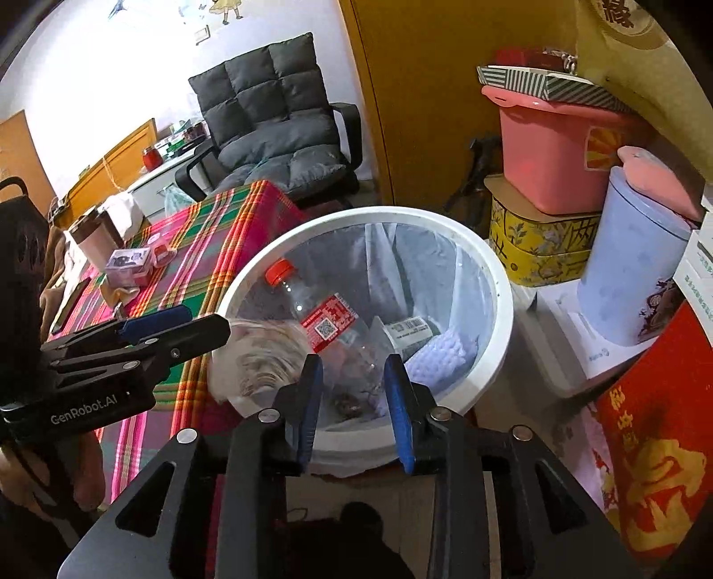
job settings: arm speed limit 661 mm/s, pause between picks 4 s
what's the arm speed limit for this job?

661 mm/s

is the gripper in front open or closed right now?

the gripper in front is open, with a gap between its jaws.

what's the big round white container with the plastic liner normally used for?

holding rubbish

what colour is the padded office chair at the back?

it's dark grey, close to black.

Tell me: the red-capped bottle located at 320,311 or the bin located at 503,298, which is nearer the camera?

bin

